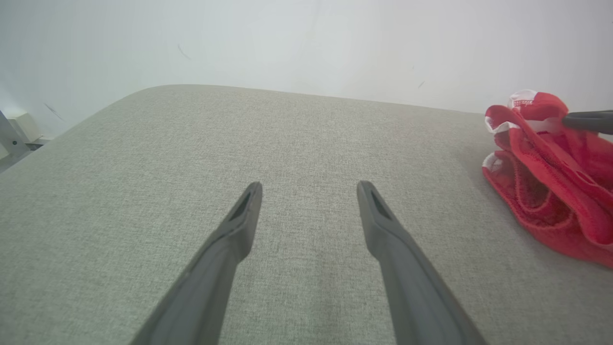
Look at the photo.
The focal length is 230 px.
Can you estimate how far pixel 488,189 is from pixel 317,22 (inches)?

From pixel 317,22 to pixel 488,189 it is 18.9 inches.

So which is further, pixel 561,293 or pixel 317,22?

Comparing how far pixel 561,293 and pixel 317,22 are from the camera, the farther is pixel 317,22.

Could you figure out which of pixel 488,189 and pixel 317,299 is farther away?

Of pixel 488,189 and pixel 317,299, the one farther from the camera is pixel 488,189.

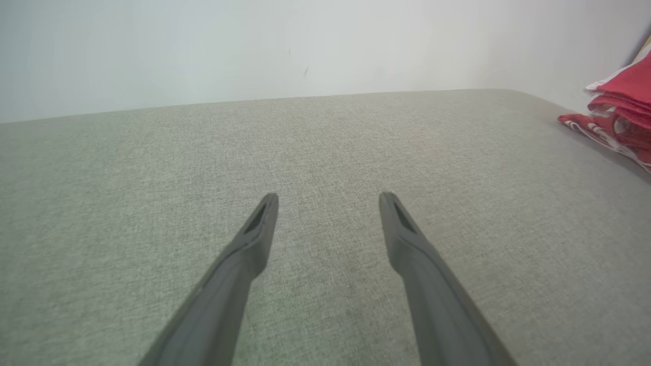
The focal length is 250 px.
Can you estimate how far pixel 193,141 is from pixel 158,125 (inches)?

From pixel 158,125 to pixel 193,141 it is 2.3 inches.

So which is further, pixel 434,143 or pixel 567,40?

Comparing how far pixel 434,143 and pixel 567,40 are from the camera, the farther is pixel 567,40.

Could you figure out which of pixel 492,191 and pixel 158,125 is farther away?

Of pixel 492,191 and pixel 158,125, the one farther from the camera is pixel 158,125.

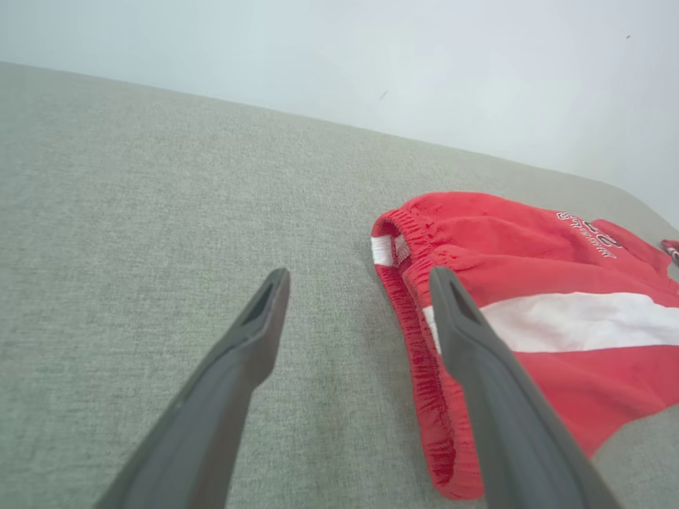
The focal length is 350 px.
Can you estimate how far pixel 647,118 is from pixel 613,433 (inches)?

From pixel 613,433 to pixel 647,118 it is 30.5 inches.

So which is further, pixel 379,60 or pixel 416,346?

Comparing how far pixel 379,60 and pixel 416,346 are from the camera, the farther is pixel 379,60.

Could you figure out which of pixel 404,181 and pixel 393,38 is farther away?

Of pixel 404,181 and pixel 393,38, the one farther from the camera is pixel 393,38.

